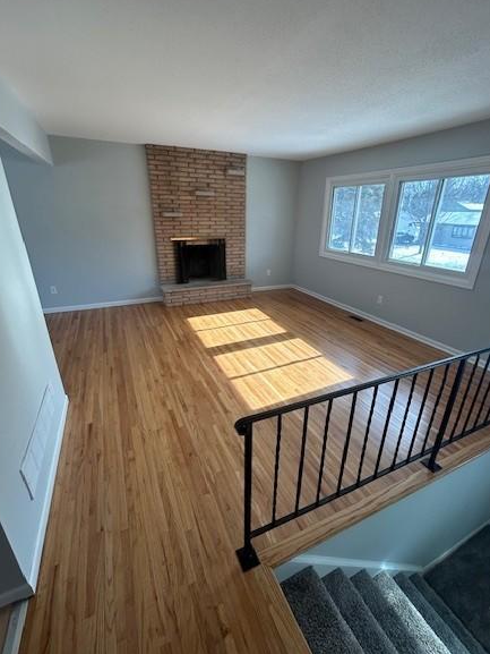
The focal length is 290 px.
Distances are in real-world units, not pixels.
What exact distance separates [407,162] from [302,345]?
260cm

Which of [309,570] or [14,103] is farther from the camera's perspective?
[14,103]

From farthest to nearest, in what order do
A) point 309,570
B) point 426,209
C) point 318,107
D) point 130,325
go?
point 130,325, point 426,209, point 318,107, point 309,570

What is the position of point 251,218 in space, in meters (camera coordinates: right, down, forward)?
(0.14, -2.03, 5.53)

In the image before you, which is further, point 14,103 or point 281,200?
point 281,200

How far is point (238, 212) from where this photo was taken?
5.37m

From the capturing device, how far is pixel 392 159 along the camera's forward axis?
3.78 m

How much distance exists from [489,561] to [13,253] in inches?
176

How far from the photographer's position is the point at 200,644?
1.13m

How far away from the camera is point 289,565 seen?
58.2 inches

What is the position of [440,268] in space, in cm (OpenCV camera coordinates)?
(233, -70, 343)

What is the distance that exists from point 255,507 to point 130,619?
702mm

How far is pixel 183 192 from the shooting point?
4.87 metres

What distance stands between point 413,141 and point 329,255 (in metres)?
1.96

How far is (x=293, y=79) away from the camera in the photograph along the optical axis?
2072 millimetres

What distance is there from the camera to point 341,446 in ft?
6.76

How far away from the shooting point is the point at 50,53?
72.5 inches

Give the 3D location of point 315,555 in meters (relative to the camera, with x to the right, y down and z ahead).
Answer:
(0.39, 1.25, 1.58)

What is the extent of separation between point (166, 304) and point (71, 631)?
4197mm

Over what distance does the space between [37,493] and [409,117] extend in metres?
4.07

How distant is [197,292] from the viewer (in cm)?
513

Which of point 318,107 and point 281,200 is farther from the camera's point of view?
point 281,200

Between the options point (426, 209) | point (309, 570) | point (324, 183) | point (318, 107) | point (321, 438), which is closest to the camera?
point (309, 570)
